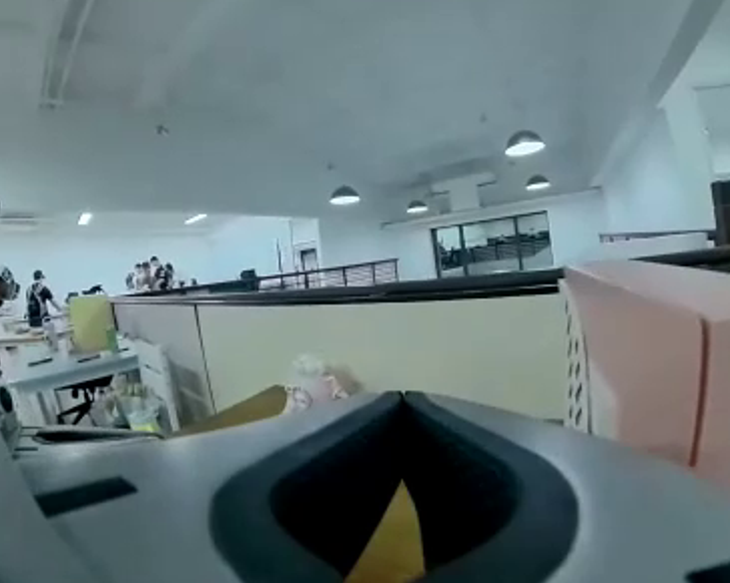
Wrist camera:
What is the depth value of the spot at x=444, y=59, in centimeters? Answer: 302.5 cm
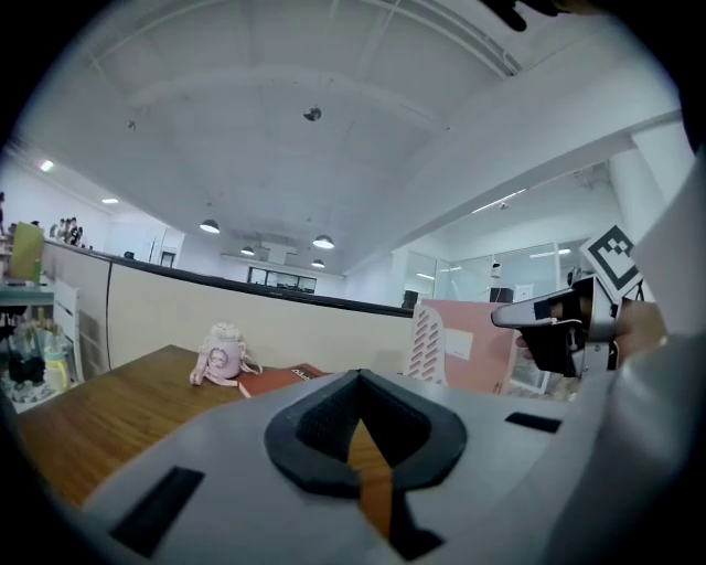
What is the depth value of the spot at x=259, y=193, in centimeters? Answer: 387.2 cm
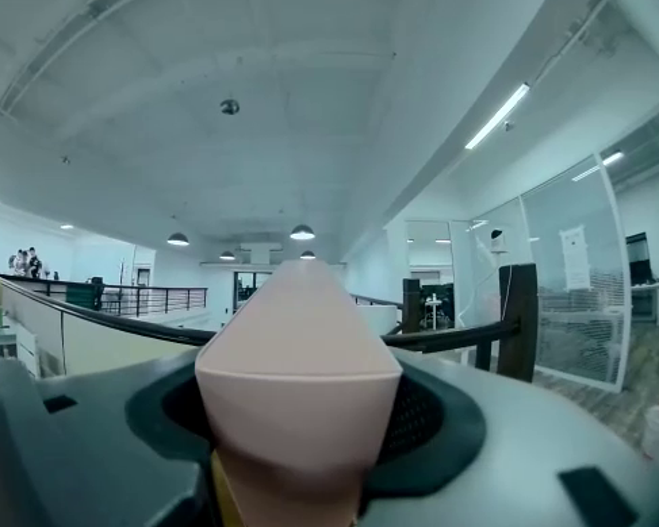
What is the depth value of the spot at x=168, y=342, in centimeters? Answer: 61.7 cm
